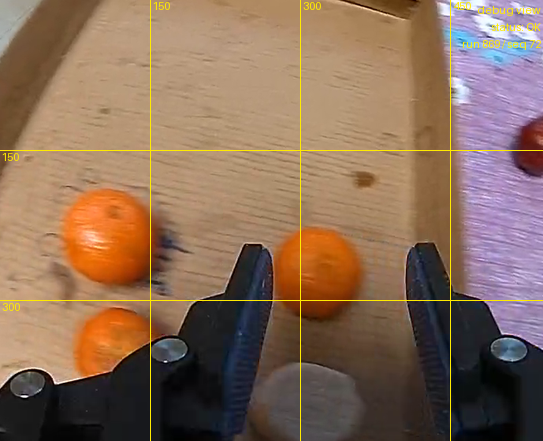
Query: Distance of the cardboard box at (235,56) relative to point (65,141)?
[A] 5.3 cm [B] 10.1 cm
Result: [B] 10.1 cm
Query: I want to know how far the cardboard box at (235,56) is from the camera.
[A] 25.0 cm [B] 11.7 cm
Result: [A] 25.0 cm
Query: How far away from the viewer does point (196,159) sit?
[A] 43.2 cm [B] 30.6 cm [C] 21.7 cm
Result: [C] 21.7 cm
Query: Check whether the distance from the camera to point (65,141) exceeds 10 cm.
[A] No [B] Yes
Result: [B] Yes
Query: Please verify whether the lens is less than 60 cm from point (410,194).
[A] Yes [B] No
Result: [A] Yes
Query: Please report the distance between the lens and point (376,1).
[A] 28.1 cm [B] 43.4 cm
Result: [A] 28.1 cm
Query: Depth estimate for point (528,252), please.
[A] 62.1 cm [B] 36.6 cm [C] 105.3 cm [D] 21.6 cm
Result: [D] 21.6 cm
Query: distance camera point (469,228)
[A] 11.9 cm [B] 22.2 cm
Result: [B] 22.2 cm
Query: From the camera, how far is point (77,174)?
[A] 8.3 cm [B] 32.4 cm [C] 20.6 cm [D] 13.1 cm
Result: [C] 20.6 cm
